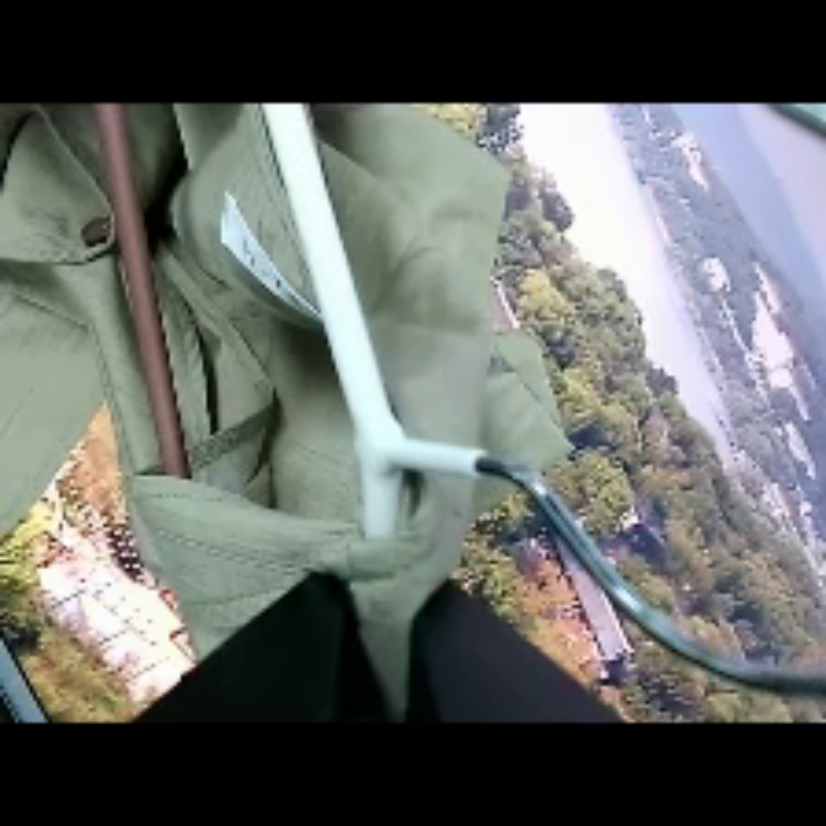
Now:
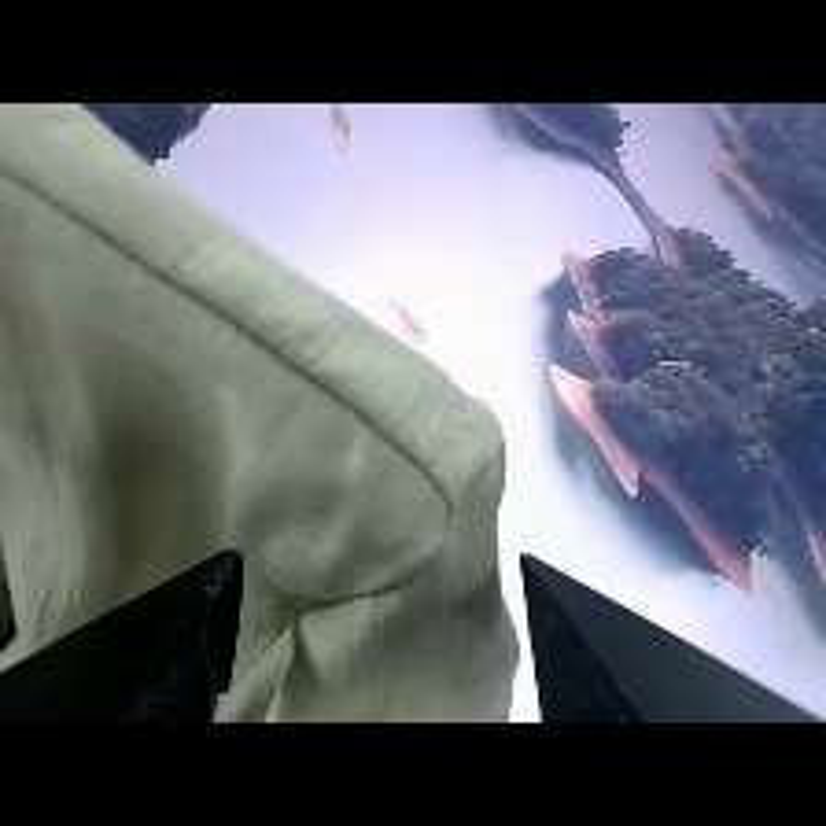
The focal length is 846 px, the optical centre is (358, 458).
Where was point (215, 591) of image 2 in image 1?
on the gripper
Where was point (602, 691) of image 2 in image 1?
on the gripper
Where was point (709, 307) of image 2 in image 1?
out of view
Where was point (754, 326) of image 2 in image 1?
out of view
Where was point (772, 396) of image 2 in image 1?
out of view
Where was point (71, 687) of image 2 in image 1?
on the gripper
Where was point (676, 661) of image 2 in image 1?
on the gripper
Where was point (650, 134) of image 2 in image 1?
out of view
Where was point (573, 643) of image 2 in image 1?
on the gripper
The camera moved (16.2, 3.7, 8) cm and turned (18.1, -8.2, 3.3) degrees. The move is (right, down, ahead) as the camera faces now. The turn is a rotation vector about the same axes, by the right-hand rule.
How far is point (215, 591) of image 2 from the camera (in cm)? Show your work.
Same point in image 1: it moves with the camera, so can't triangulate
Depth by eye ≈ 17.2 cm
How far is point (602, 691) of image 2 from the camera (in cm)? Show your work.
Same point in image 1: it moves with the camera, so can't triangulate
Depth by eye ≈ 14.8 cm
